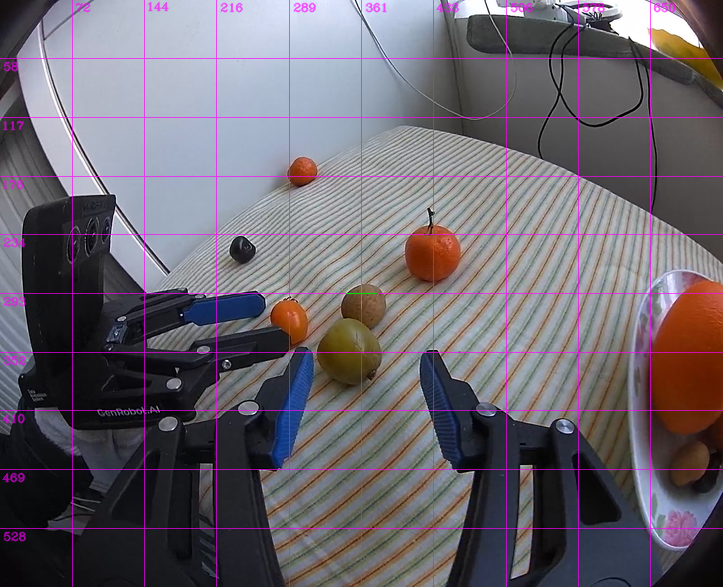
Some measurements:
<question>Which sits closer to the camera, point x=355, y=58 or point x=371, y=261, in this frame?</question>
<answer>Point x=371, y=261 is closest.</answer>
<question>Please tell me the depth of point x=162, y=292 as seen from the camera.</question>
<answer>The camera is 0.173 metres from point x=162, y=292.</answer>
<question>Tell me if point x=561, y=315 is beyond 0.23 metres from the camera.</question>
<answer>no</answer>
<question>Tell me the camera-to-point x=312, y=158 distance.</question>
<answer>Approximately 0.359 metres.</answer>
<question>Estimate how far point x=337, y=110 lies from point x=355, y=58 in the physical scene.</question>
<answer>They're about 0.091 metres apart.</answer>
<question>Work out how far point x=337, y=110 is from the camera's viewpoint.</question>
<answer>The camera is 0.341 metres from point x=337, y=110.</answer>
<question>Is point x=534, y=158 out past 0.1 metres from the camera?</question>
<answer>yes</answer>
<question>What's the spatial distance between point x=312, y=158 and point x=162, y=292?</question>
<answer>Around 0.276 metres, point to point.</answer>
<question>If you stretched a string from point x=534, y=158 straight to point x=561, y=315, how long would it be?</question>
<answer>approx 0.212 metres</answer>
